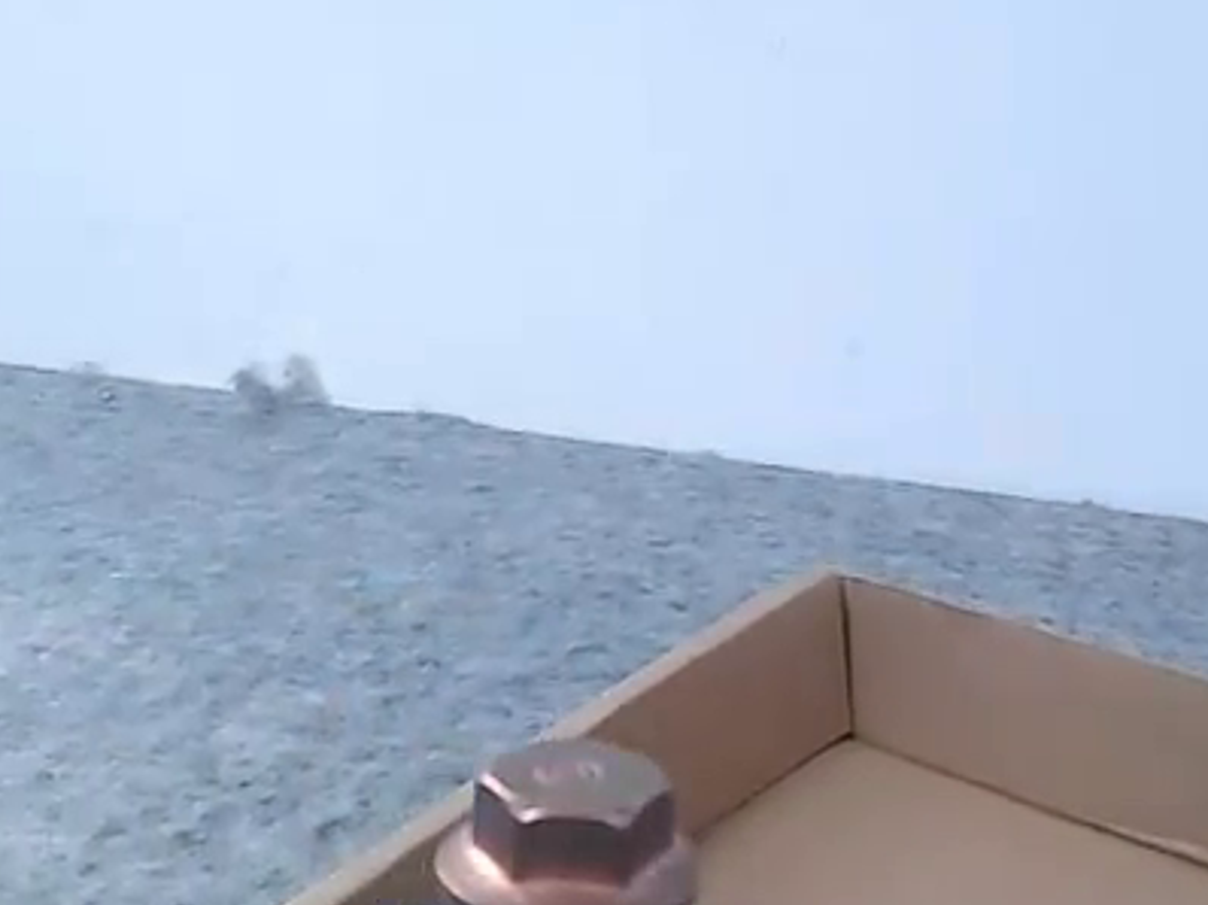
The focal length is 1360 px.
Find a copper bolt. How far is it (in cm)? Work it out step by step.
Position in the image: (569, 851)
Opposite edges: (435, 866), (676, 818)
Apparent size = sqrt((676 - 435)^2 + (866 - 818)^2) = 246 px
Real size ≈ 2.1 cm
Depth = focal length * real size / apparent size = 1360 * 2.1 / 246 = 11.6 cm
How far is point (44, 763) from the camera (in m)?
0.313
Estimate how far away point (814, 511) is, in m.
0.411
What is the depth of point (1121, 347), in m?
0.388
